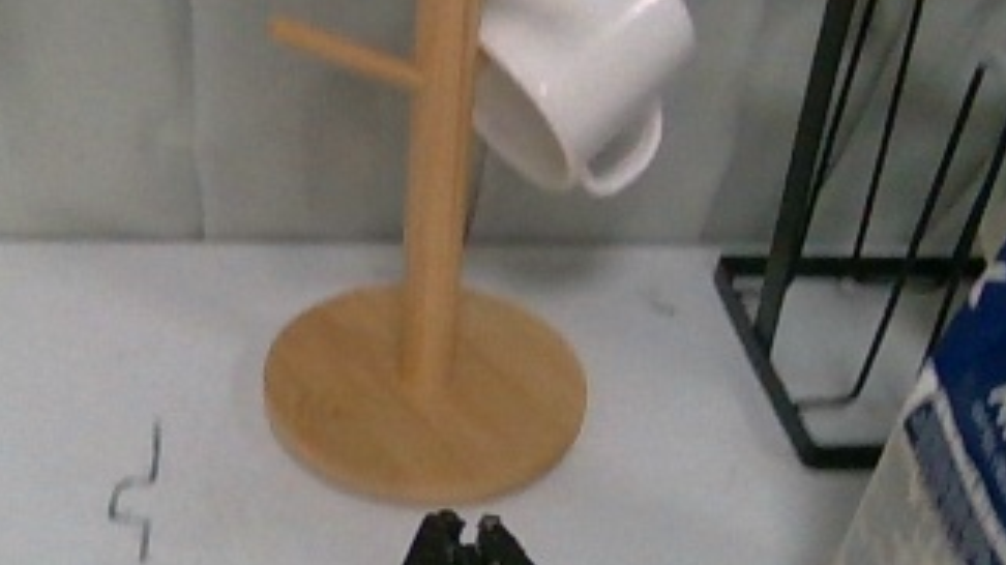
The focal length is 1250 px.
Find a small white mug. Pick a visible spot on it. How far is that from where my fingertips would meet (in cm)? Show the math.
Where the fingertips would meet: at (434, 525), depth ≈ 10.2 cm
Small white mug: at (585, 35), depth ≈ 40.4 cm
Forward = object depth - fingertip depth = 40.4 - 10.2 = 30.2 cm
Right of the fingertips ≈ 7.6 cm
Down from the fingertips ≈ -9.6 cm
Total distance = √(forward² + right² + down²) = √(30.2² + 7.6² + (-9.6)²) = 32.6 cm
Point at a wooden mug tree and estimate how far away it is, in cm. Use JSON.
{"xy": [426, 392], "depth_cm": 46.9}
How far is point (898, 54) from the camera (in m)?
0.482
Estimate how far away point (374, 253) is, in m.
0.578
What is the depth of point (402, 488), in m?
0.431
